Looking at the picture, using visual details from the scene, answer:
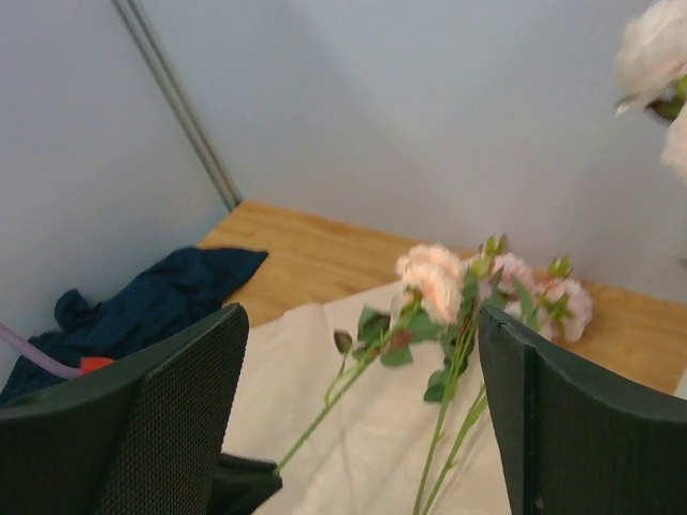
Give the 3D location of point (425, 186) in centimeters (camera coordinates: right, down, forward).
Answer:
(12.2, -10.5, 67.2)

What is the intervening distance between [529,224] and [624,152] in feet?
0.532

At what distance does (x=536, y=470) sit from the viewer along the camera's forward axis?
0.302ft

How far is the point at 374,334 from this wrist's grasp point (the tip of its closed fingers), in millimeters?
313

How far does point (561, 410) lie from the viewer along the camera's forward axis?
0.259ft

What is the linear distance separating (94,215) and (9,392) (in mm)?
292

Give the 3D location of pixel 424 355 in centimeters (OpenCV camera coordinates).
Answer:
(10.8, 12.9, 60.3)

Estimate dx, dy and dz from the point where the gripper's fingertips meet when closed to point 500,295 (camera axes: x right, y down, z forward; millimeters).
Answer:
(183, 27, 394)

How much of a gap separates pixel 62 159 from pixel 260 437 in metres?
0.521

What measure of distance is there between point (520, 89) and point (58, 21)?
65.7 centimetres

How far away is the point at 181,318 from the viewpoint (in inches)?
28.90

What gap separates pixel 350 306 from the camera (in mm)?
701

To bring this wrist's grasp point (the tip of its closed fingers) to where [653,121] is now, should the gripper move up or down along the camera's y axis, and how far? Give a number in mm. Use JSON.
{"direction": "up", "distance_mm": 154}

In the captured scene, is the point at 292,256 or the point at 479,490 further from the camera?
the point at 292,256

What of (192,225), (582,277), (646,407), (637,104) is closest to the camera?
(646,407)

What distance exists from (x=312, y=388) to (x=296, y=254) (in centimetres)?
27.7

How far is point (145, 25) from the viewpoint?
2.533 ft

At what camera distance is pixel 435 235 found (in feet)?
2.412

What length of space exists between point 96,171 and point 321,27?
1.481 feet

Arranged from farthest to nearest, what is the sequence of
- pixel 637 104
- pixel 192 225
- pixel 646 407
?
pixel 192 225 > pixel 637 104 > pixel 646 407

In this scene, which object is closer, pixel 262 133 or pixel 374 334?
pixel 374 334

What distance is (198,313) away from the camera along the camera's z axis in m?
0.754

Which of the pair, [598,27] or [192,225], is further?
[192,225]

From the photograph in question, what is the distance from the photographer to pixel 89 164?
0.774m

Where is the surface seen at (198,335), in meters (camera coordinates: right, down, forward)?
(-0.035, 0.019, 0.114)

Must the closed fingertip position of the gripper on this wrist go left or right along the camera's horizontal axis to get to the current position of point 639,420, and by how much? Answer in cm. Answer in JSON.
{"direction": "right", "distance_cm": 3.1}

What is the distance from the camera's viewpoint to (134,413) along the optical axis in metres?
0.084
